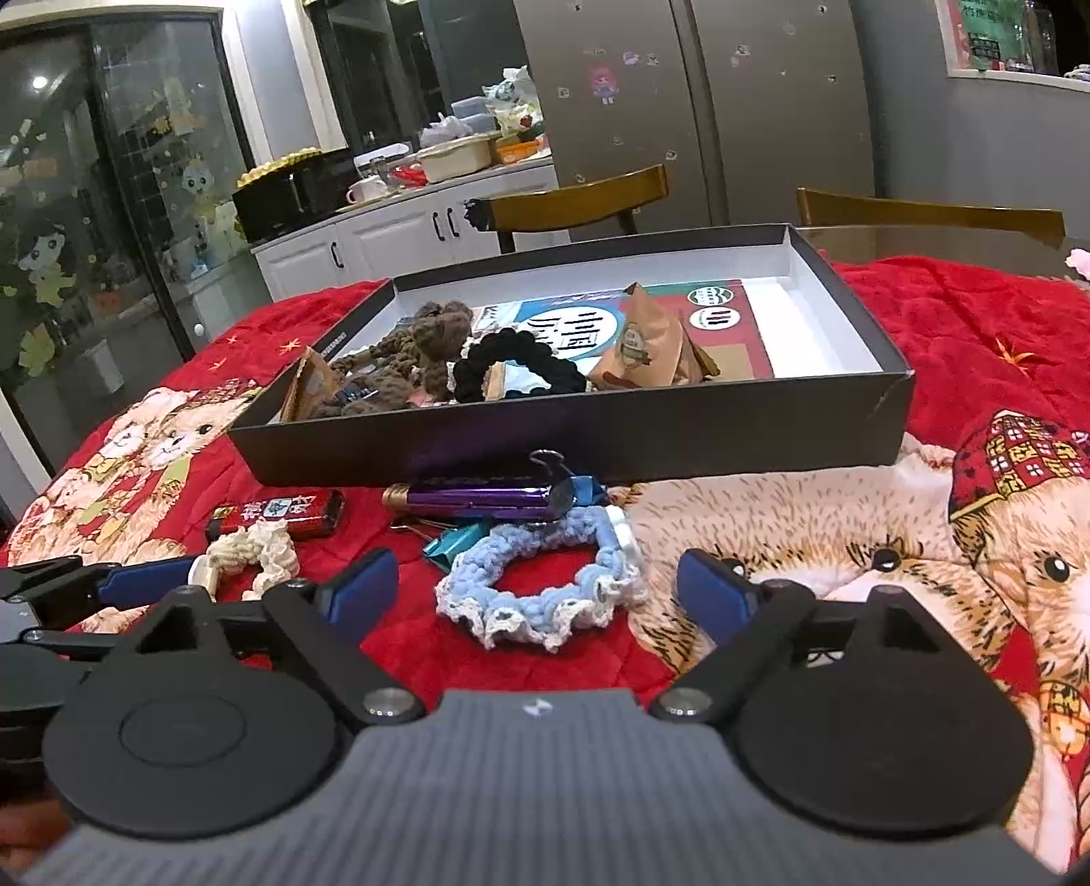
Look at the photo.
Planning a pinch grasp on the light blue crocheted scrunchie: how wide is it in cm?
6.8 centimetres
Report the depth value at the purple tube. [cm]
18.2 centimetres
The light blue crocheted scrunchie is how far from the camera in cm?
15.7 centimetres
